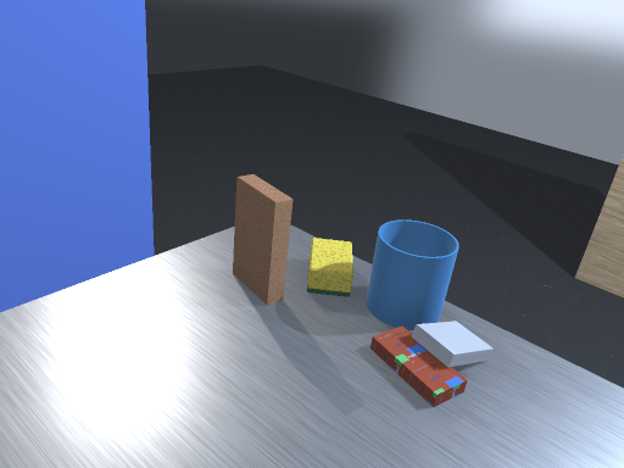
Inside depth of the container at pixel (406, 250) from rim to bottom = 96 mm
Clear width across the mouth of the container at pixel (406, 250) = 93 mm
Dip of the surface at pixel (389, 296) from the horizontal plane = 90 degrees
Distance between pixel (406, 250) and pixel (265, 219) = 204 mm
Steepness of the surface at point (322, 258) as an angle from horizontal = 0 degrees
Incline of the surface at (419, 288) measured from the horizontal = 90 degrees
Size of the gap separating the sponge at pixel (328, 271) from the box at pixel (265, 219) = 38 mm
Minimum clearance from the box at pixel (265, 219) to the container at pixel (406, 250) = 108 mm
